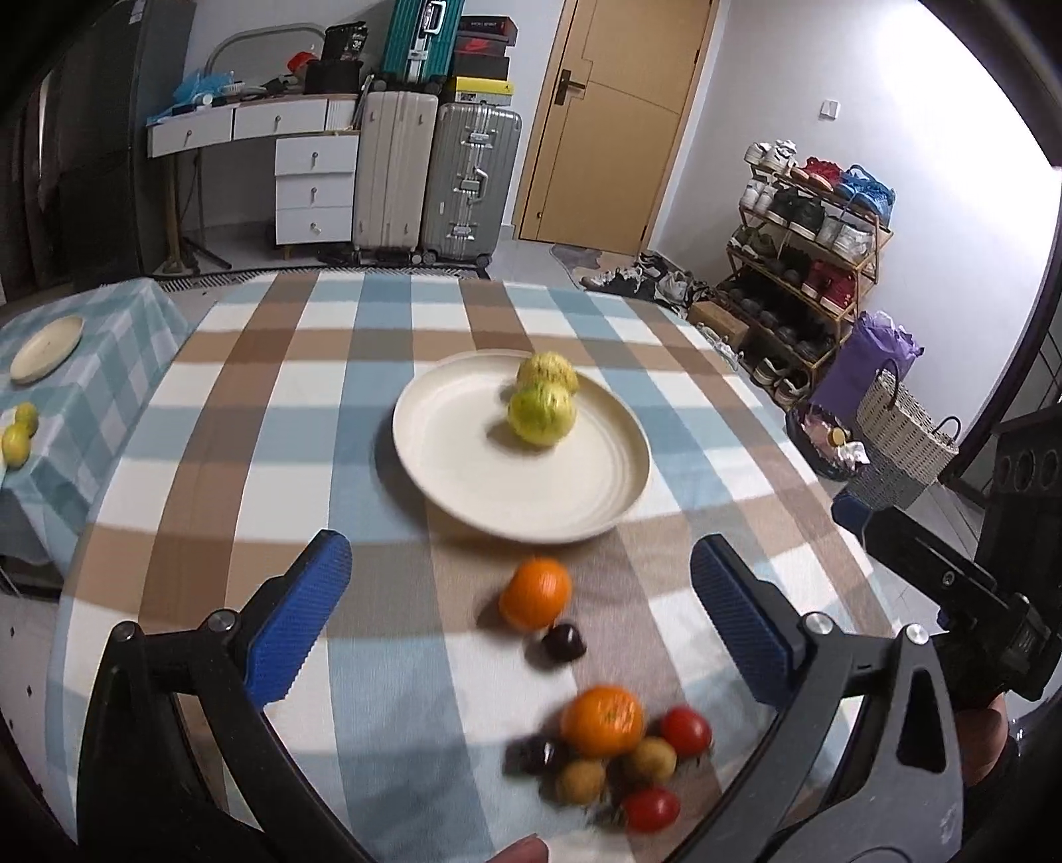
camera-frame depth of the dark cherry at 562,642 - 0.194 m
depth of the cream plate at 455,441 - 0.312 m
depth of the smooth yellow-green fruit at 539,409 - 0.298 m
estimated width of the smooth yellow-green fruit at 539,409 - 0.049 m
